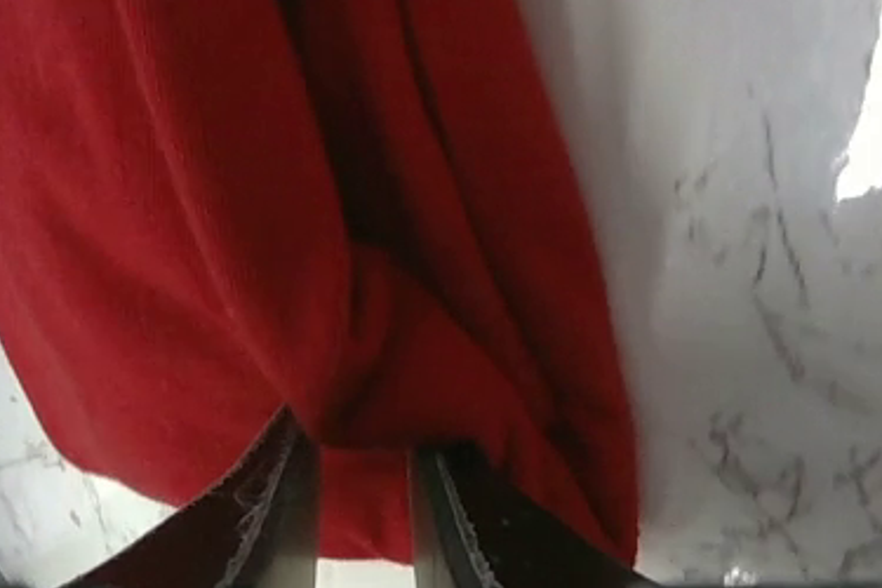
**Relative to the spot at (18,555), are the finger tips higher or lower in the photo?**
higher

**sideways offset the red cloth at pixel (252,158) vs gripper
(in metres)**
0.015 m left

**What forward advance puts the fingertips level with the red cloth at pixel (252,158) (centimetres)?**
around 1.4 cm

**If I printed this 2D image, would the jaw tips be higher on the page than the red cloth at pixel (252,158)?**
no

